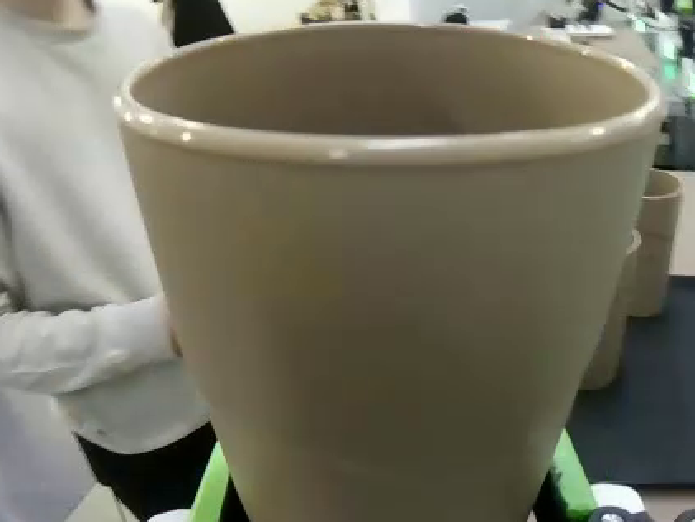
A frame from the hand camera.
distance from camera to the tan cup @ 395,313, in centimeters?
That's 6 cm.

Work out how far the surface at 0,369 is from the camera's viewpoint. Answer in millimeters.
It's about 565 mm away.

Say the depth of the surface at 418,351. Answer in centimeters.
7 cm from the camera.

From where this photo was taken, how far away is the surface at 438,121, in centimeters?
Around 12 cm.

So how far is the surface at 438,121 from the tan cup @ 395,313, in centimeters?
They're about 7 cm apart.

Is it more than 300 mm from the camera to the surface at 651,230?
yes

